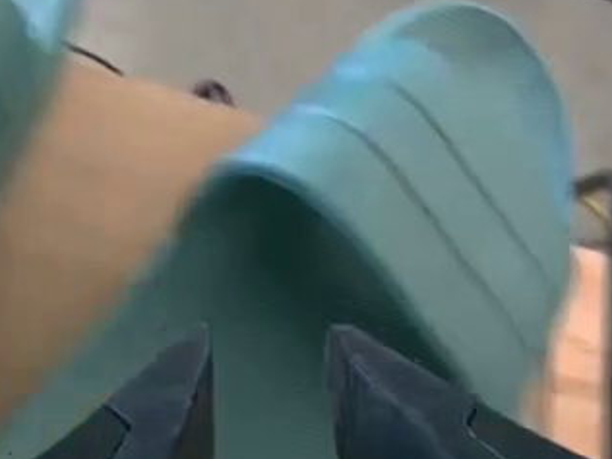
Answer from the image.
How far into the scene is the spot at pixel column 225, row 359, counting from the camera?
0.22 m
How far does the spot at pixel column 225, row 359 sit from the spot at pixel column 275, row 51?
1.12 m
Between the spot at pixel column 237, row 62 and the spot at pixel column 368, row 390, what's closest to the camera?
the spot at pixel column 368, row 390
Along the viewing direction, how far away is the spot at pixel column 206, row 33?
1.21 m
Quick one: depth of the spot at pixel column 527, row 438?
0.07 m
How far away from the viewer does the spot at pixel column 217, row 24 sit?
1.23 m
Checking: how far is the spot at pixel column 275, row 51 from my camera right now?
1.26 m
